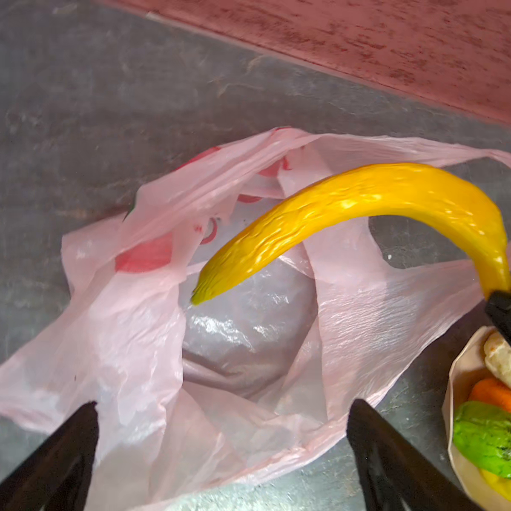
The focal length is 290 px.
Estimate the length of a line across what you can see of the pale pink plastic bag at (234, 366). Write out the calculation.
Physical span ≈ 22.0 cm
Endpoints: (133, 209), (299, 466)
Span in the image = √((299 - 133)² + (466 - 209)²) = 306 px
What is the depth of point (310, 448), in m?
0.23
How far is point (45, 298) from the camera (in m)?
0.31
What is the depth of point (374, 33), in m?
0.44
